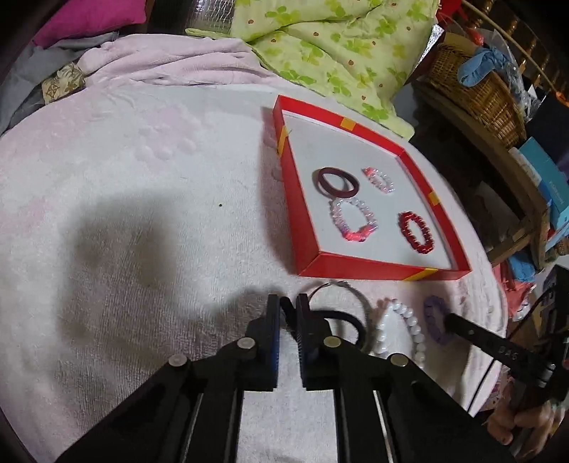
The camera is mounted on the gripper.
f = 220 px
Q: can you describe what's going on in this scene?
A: a black gripper is reaching over a bed or similar surface covered with a pale sheet, where several bracelets and bands lie near and inside a tray with red sides and a white base. a hand on the right is holding another dark gripper-like tool. there's patterned green fabric and a wicker basket in the background.
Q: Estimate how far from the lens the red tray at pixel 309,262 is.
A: 13.3 cm
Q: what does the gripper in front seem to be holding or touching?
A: it seems to have a thin black band at its fingertips.
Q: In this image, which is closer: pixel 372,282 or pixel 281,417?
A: pixel 281,417
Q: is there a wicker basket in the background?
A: yes, there is
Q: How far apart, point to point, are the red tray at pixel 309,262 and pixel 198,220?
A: 8.2 cm
